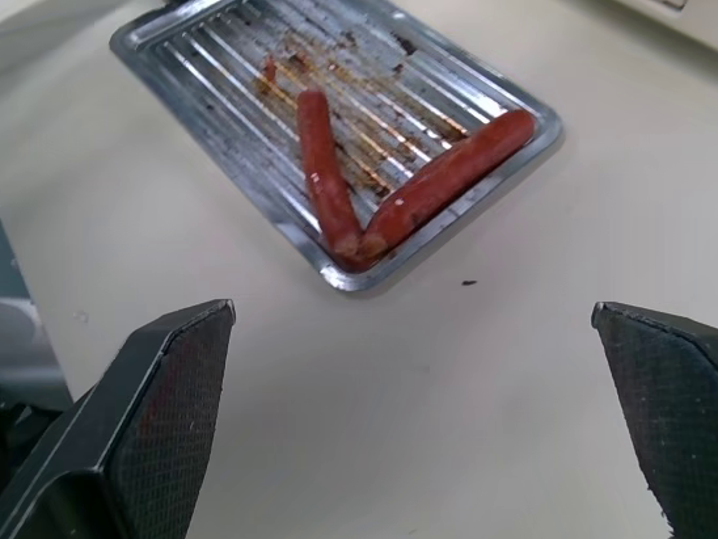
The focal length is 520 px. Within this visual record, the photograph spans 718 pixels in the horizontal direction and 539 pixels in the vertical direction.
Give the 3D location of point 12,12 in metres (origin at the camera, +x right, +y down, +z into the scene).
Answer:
(-0.265, -0.196, 0.384)

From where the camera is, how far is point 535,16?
0.30m

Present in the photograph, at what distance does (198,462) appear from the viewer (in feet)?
0.26

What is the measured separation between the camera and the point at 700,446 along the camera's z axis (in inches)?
2.79

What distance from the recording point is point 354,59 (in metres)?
0.30

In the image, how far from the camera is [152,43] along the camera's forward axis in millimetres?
330

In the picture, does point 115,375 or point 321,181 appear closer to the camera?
point 115,375

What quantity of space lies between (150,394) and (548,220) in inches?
8.01

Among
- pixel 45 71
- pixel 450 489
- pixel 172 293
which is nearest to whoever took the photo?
pixel 450 489

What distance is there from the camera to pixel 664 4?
24.1 cm

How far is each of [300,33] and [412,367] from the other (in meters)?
0.23

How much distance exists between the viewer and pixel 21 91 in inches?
13.04

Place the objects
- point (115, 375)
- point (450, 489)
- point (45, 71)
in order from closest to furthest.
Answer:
point (115, 375) → point (450, 489) → point (45, 71)

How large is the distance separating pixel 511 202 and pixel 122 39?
0.913ft

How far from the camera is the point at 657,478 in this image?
0.268ft

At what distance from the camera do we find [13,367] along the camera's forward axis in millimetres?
384

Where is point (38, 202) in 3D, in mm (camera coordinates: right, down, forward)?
(-175, -37, 275)

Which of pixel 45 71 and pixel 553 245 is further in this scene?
pixel 45 71

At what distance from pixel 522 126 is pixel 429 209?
0.07 metres

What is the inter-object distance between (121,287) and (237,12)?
0.21 m

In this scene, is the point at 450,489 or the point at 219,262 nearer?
the point at 450,489

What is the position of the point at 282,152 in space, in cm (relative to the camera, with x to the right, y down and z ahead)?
(-4.0, -6.1, 26.8)

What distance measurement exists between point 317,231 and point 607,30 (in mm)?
201
